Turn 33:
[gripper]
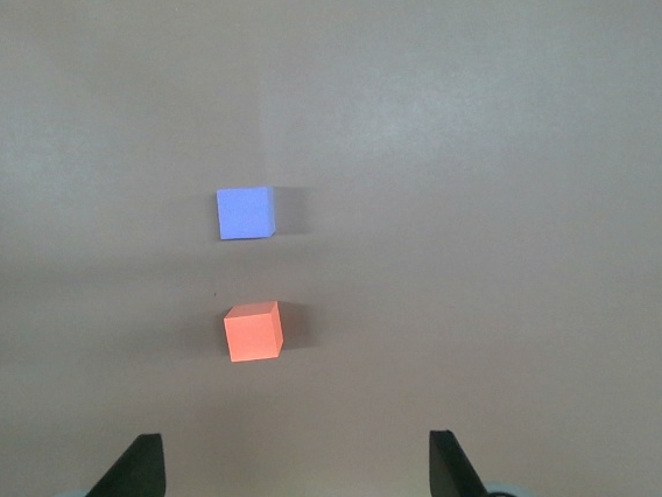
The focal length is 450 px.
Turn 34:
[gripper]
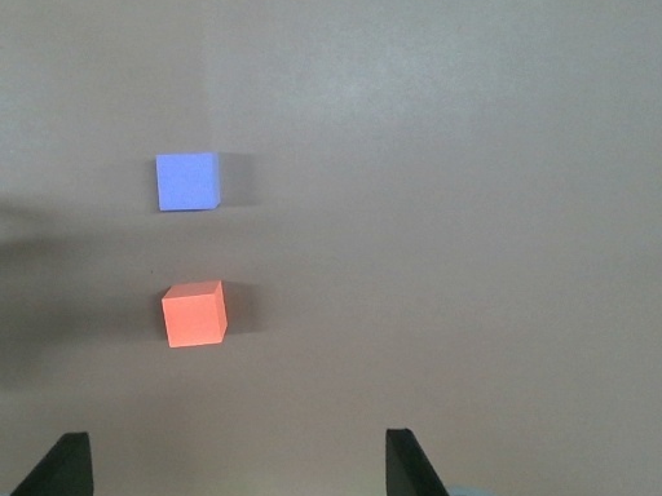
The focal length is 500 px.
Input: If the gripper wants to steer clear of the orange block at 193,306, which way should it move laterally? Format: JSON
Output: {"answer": "right"}
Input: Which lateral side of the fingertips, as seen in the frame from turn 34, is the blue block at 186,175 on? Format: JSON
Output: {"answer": "left"}
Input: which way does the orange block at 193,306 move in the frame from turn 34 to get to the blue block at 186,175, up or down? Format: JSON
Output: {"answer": "up"}
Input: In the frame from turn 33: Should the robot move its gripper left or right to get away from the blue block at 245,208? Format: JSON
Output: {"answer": "right"}
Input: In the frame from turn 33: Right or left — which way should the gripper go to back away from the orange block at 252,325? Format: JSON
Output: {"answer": "right"}
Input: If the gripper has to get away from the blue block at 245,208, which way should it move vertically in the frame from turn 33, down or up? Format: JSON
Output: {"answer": "down"}
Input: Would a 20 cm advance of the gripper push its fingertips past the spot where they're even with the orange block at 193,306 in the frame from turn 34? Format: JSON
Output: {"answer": false}
